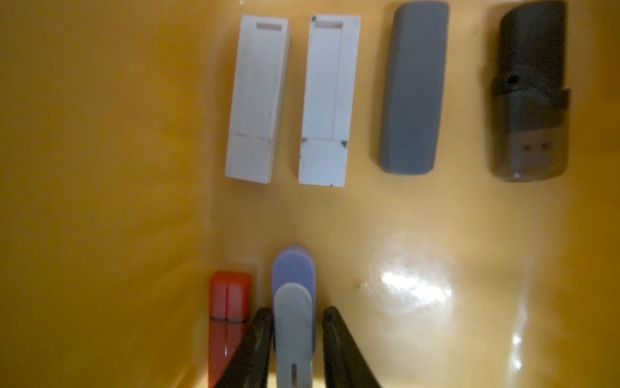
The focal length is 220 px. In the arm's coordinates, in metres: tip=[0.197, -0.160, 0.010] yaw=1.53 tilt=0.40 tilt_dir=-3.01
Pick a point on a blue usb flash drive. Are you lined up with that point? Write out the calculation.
Blue usb flash drive: pixel (293, 269)
Going straight down, the gripper lands at: (301, 317)
Error right in the picture ≈ -0.003 m
Error up in the picture ≈ 0.025 m
Picture right, in the arm's axes = (cos(yaw), sin(yaw)) = (cos(1.53), sin(1.53)) = (0.041, 0.999)
Picture up, in the arm's axes = (-sin(yaw), cos(yaw)) = (-0.999, 0.041)
Move = error right * picture right + error up * picture up = -0.003 * (0.041, 0.999) + 0.025 * (-0.999, 0.041) = (-0.025, -0.002) m
Goal = tip + move = (0.197, -0.160) + (-0.025, -0.002) = (0.172, -0.162) m
Length of the move = sqrt((-0.025)^2 + (-0.002)^2) = 0.025 m
Lined up (within 0.02 m)? 0.025 >= 0.02, so no
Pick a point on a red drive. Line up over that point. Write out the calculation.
Red drive: pixel (230, 295)
Going straight down, the gripper lands at: (301, 317)
Error right in the picture ≈ -0.030 m
Error up in the picture ≈ 0.011 m
Picture right, in the arm's axes = (cos(yaw), sin(yaw)) = (cos(1.53), sin(1.53)) = (0.041, 0.999)
Picture up, in the arm's axes = (-sin(yaw), cos(yaw)) = (-0.999, 0.041)
Move = error right * picture right + error up * picture up = -0.030 * (0.041, 0.999) + 0.011 * (-0.999, 0.041) = (-0.012, -0.030) m
Goal = tip + move = (0.197, -0.160) + (-0.012, -0.030) = (0.185, -0.190) m
Length of the move = sqrt((-0.012)^2 + (-0.030)^2) = 0.032 m
Lined up already (within 0.02 m)? 0.032 >= 0.02, so no
